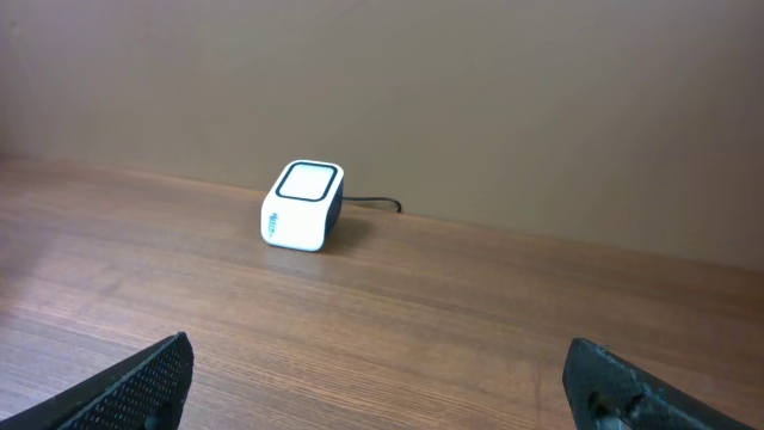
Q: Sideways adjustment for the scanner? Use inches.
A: 3.9 inches to the left
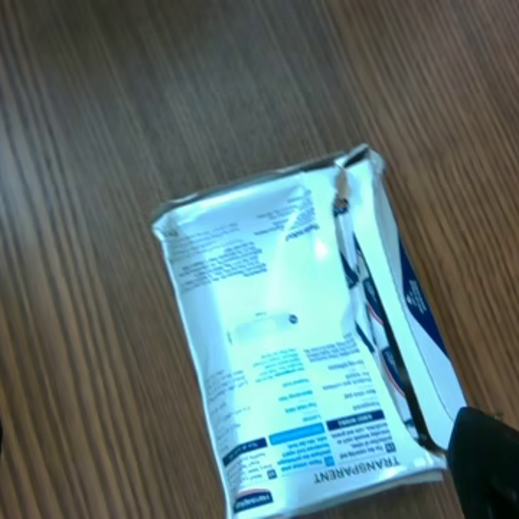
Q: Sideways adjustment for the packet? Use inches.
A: 1.0 inches to the right
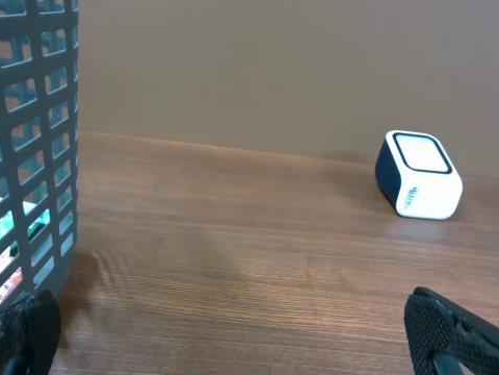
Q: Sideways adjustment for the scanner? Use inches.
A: 9.9 inches to the right
